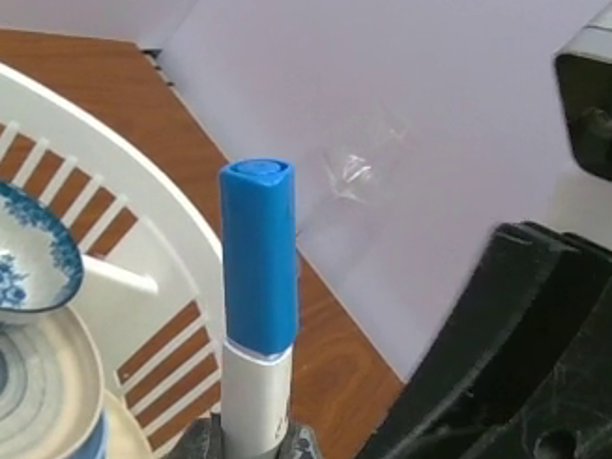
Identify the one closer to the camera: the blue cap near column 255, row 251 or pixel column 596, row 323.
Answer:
Going with the blue cap near column 255, row 251.
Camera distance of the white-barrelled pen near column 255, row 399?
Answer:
4.9 inches from the camera.
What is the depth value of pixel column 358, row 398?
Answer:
31.6 inches, roughly.
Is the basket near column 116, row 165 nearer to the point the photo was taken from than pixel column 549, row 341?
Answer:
no
